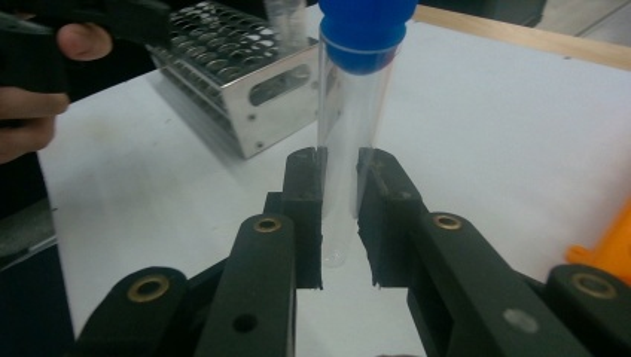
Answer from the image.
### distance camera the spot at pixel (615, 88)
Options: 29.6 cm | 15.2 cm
29.6 cm

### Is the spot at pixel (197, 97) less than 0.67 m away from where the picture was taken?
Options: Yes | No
Yes

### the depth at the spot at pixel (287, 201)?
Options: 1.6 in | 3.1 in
3.1 in

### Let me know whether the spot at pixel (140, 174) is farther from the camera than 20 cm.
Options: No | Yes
Yes

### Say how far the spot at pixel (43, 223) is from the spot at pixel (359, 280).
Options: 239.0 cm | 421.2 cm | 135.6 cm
135.6 cm

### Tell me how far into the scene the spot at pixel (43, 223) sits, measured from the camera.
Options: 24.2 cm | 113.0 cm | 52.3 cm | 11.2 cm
113.0 cm

